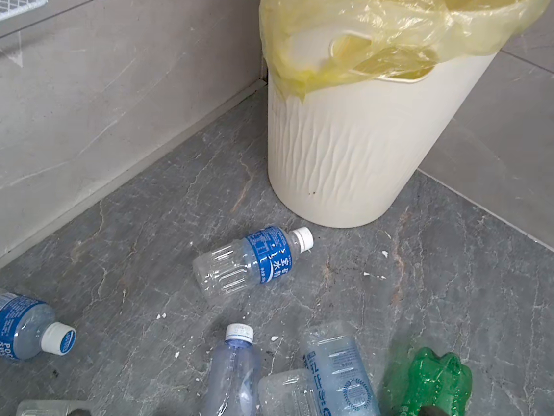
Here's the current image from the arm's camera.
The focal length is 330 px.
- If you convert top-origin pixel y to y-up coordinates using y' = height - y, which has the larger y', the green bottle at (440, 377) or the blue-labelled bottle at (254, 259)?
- The blue-labelled bottle
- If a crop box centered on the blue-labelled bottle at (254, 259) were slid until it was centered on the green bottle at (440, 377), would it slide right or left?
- Right
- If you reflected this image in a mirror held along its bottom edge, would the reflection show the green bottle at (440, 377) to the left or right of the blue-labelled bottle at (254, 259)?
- Right
